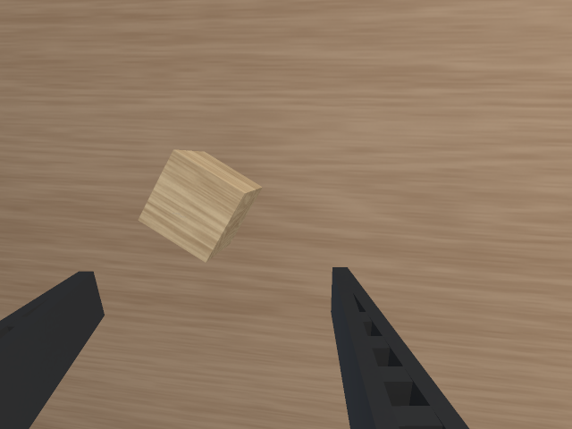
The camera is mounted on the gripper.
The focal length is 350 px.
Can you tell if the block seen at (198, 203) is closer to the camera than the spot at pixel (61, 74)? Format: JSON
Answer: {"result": true}
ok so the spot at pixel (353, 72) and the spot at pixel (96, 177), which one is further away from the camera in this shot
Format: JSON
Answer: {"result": "spot at pixel (96, 177)"}
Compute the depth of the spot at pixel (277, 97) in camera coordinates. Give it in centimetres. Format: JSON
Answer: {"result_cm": 14.0}
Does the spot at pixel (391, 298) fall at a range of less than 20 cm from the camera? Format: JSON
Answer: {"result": true}
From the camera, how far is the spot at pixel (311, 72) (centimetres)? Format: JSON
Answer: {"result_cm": 13.6}
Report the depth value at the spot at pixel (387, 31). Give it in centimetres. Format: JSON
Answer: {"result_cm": 13.0}
